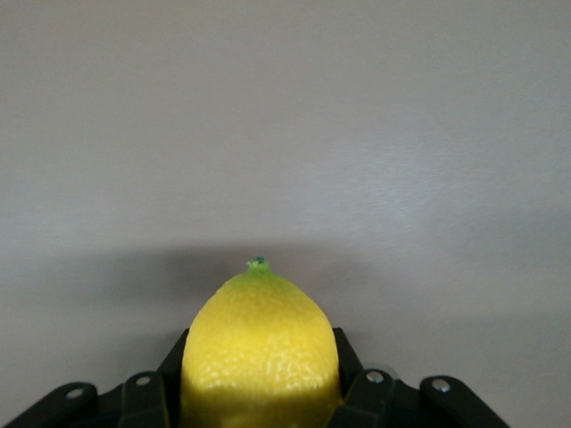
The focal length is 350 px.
how far is the surface at column 104, row 238 from the surface at column 299, row 37 in real life
(A) 16 centimetres
(B) 10 centimetres
(C) 3 centimetres
(D) 6 centimetres
(A)
Measure how much further back the surface at column 104, row 238 is relative to the lemon at column 260, row 352.
(A) 6 centimetres
(B) 9 centimetres
(C) 5 centimetres
(D) 13 centimetres
(B)
From the camera's point of view, is the surface at column 260, row 361 or the surface at column 299, row 56 farther away?
(A) the surface at column 260, row 361
(B) the surface at column 299, row 56
(B)
How far into the scene is the surface at column 299, row 37, counting from the camera?
(A) 12 centimetres
(B) 20 centimetres
(C) 32 centimetres
(B)
How far does the surface at column 65, row 365 lie from the point of view of this shot?
(A) 19 centimetres
(B) 11 centimetres
(A)
Quick one: depth of the surface at column 21, row 68?
(A) 13 centimetres
(B) 5 centimetres
(C) 8 centimetres
(D) 21 centimetres
(D)
Range to the surface at column 124, row 228?
(A) 20 centimetres
(B) 10 centimetres
(A)
What's the 3D distance the surface at column 299, row 56 to the lemon at column 260, row 352?
(A) 16 centimetres
(B) 9 centimetres
(A)
